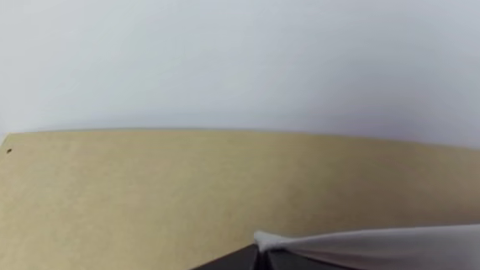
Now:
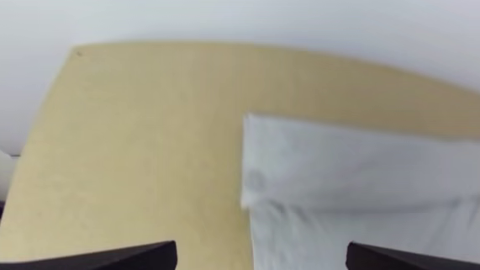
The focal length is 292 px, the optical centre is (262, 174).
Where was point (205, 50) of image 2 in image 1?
[213, 145]
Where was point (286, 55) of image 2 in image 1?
[373, 148]
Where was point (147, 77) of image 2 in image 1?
[91, 216]
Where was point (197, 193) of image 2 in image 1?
out of view
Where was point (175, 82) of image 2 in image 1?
[144, 235]
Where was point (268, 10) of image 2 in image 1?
[338, 55]
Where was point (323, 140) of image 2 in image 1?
out of view
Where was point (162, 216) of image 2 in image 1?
out of view
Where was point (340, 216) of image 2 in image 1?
out of view
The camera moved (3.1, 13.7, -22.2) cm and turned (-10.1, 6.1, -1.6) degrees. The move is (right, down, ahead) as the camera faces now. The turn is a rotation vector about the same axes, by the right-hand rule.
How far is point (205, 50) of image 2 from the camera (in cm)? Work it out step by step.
In image 1: (213, 145)
Lens distortion: too large to triangulate
Depth by eye ≈ 43.3 cm
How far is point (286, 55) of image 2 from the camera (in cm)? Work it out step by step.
In image 1: (373, 148)
Lens distortion: too large to triangulate
Depth by eye ≈ 46.0 cm
